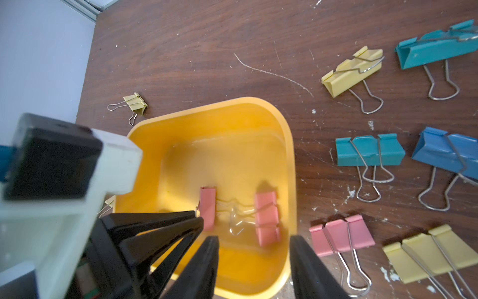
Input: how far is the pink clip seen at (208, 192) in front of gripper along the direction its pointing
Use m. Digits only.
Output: 0.118
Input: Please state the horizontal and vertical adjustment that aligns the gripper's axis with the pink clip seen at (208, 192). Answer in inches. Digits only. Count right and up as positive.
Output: [-2.0, -2.4]
